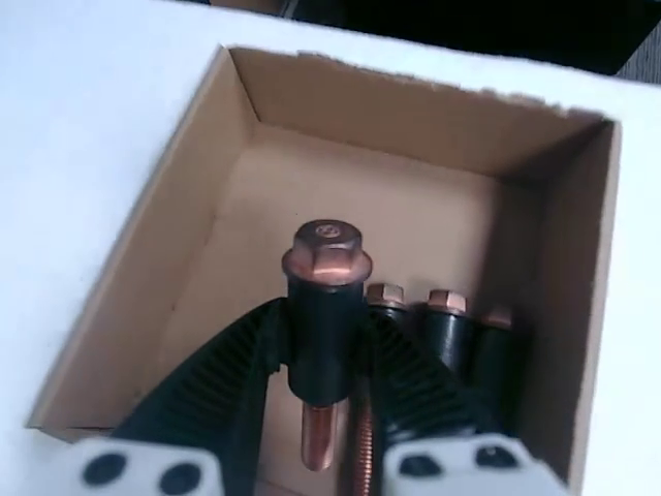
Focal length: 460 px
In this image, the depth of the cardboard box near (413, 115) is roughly 20.3 cm.
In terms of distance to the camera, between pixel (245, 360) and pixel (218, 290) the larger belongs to pixel (218, 290).
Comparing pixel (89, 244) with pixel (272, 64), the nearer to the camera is pixel (272, 64).
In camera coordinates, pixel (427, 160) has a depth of 23.0 cm.
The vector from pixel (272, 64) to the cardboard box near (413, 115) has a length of 6.5 cm.
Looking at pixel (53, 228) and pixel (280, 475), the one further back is pixel (53, 228).
